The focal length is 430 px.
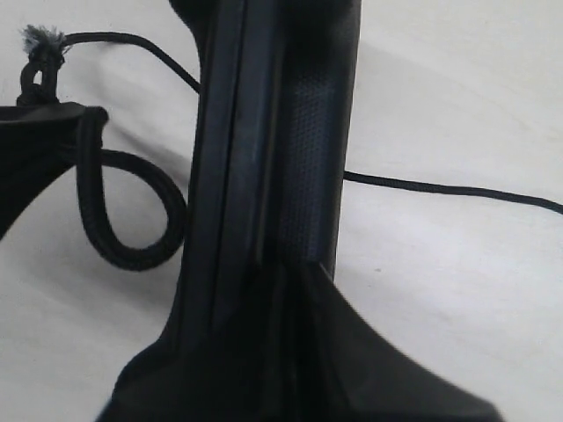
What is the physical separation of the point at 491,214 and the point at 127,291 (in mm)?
282

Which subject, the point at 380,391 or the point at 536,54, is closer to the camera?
the point at 380,391

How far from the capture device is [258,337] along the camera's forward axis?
0.253ft

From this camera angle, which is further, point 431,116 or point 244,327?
point 431,116

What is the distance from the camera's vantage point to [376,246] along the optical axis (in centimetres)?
33.1

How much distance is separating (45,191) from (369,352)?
33.0 centimetres

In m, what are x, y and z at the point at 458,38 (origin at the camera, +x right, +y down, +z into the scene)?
(0.137, -0.120, 0.337)

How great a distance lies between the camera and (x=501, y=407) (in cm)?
32.4

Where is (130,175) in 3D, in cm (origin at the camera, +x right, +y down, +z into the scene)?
(-11.6, -1.4, 33.6)

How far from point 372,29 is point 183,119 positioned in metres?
0.163

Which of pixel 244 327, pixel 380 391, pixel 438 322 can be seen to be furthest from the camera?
pixel 438 322

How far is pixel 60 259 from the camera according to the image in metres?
0.334

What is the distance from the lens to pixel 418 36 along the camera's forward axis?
1.110 ft

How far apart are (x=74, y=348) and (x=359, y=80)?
0.979 ft

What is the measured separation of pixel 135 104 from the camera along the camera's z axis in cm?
33.9

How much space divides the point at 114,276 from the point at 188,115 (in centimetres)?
13.6

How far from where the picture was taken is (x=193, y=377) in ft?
0.203

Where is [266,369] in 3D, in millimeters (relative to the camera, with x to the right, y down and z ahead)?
(-2, 26, 66)

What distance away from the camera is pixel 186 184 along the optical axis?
0.335 meters

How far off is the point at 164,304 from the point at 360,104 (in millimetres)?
215

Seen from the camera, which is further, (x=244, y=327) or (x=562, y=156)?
(x=562, y=156)

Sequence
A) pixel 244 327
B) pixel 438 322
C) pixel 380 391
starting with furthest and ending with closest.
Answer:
pixel 438 322
pixel 244 327
pixel 380 391

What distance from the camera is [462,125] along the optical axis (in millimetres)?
334
